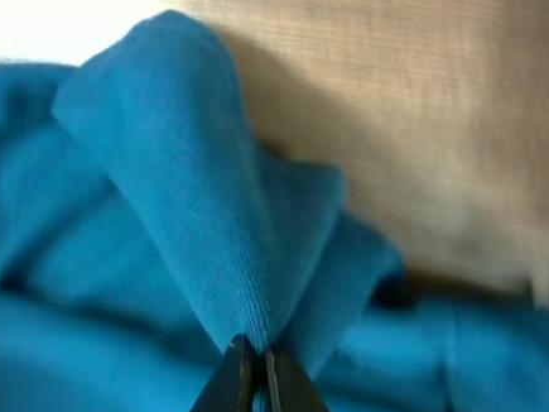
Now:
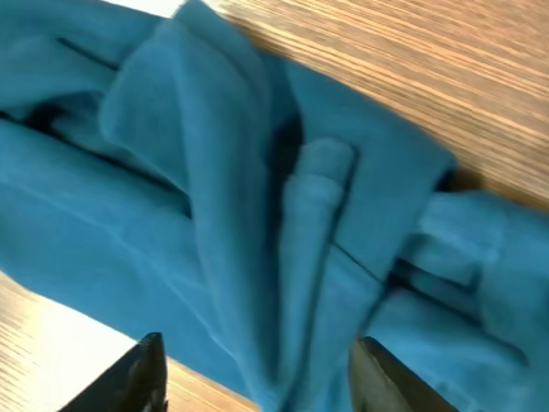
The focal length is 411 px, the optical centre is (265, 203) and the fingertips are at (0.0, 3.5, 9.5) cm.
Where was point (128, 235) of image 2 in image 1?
[114, 382]
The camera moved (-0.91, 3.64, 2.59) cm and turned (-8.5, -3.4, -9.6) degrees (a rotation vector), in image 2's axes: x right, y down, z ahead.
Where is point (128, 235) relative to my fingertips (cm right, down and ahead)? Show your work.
Same point in image 1: (114, 382)
Lens distortion: small
With the camera's turn undone = (114, 382) rotated by (8.5, 3.4, 9.6) degrees = (126, 287)
Parallax in y = 287 - 235 = 52 px
Pixels from centre = 287 - 203 = 84 px
Depth = (focal length * move down - pixels from centre * move ahead) / parallax = (411 * 3.64 - 84 * 2.59) / 52 = (1496.04 - 217.56) / 52 = 1278.48 / 52 = 24.6 cm
Right of the camera = (x - centre x) * depth / focal length = (128 - 265) * 24.6 / 411 = -8.2 cm
Down from the camera = (y - centre y) * depth / focal length = (235 - 203) * 24.6 / 411 = 1.9 cm
Offset = (right, down, depth) - fingertips = (-8.2, 1.9, 24.6) - (0.0, 3.5, 9.5) = (-8.2, -1.6, 15.1) cm
Would the fingertips close on that exact spot? no
